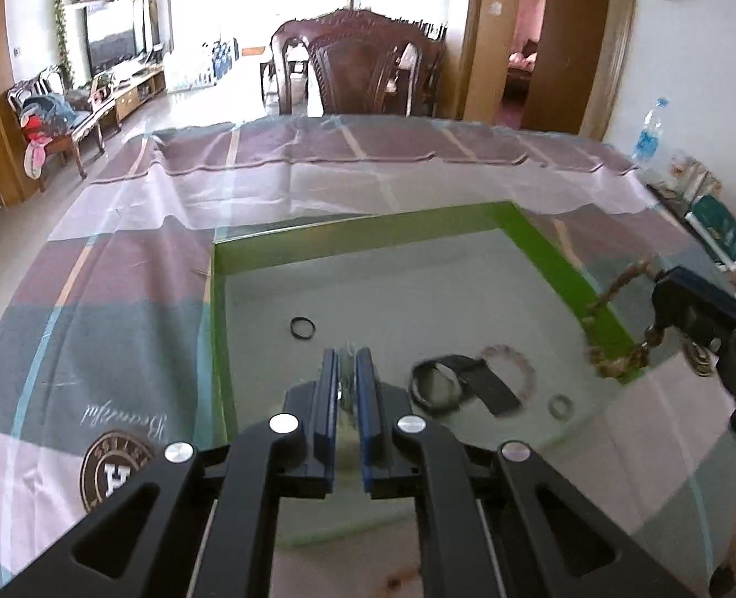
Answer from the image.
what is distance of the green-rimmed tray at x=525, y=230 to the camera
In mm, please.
294
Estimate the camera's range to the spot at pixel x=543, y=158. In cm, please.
58.6
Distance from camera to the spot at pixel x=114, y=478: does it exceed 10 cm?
Yes
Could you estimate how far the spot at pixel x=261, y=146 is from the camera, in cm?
50.0
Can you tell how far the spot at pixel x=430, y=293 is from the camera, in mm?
308
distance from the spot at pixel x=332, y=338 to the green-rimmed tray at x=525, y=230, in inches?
8.0
